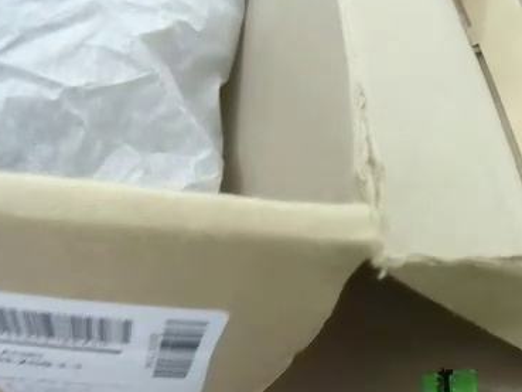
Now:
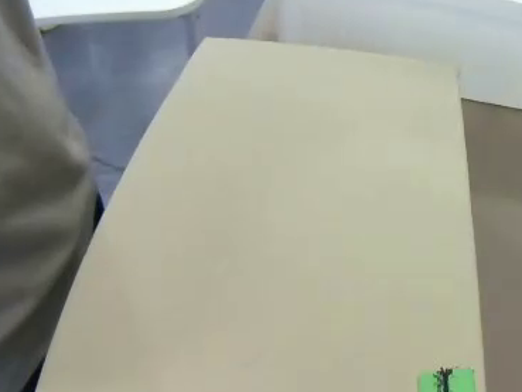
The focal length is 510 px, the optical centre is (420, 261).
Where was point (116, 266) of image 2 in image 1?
out of view
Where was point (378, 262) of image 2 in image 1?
out of view
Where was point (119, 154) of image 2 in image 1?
out of view
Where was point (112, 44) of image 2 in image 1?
out of view
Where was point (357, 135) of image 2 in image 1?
out of view
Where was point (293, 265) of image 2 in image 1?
out of view
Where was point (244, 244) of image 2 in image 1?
out of view
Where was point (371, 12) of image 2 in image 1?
out of view
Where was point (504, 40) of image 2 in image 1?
out of view
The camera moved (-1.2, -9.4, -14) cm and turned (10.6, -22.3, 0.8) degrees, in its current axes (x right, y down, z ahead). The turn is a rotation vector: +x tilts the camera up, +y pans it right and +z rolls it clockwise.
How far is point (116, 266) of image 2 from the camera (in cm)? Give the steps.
Same point in image 1: out of view, so can't triangulate
Estimated depth ≈ 22.7 cm
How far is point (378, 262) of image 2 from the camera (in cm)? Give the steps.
Same point in image 1: out of view, so can't triangulate
Estimated depth ≈ 26.5 cm
